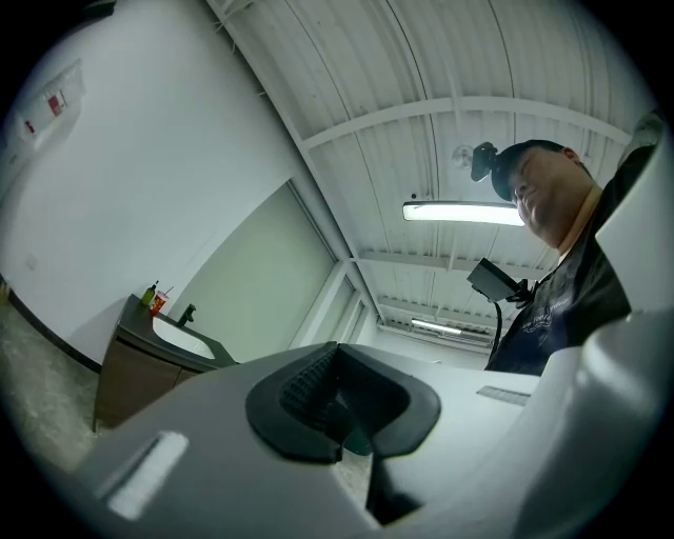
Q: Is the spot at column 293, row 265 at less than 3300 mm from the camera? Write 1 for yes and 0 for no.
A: 1
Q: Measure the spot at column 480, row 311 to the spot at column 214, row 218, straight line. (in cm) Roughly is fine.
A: about 416 cm
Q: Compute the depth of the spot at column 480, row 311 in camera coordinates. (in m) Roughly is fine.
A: about 2.40 m
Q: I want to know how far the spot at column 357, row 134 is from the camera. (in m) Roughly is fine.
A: about 1.21 m
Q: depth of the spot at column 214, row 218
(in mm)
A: about 991 mm
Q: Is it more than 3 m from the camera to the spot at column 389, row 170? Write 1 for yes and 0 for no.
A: 0
